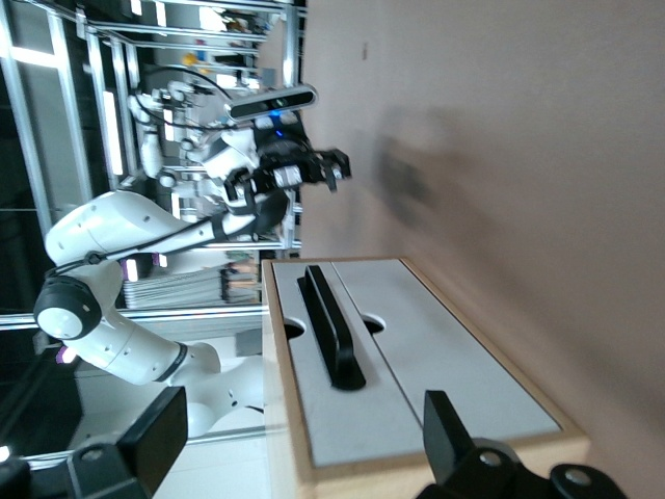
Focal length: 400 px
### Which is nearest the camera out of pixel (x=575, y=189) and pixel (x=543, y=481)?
Looks like pixel (x=543, y=481).

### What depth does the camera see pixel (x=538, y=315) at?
32.1 cm, roughly.

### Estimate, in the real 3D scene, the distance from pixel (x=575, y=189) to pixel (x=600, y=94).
roughly 6.3 cm

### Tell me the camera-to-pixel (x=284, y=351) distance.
It's about 34.1 cm away.

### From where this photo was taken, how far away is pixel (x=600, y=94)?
25.9 cm from the camera.

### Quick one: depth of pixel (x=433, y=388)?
Estimated at 31.2 cm.

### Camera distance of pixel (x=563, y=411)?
Estimated at 29.5 cm.

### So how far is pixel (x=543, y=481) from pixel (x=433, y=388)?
Straight line: 21.7 cm.

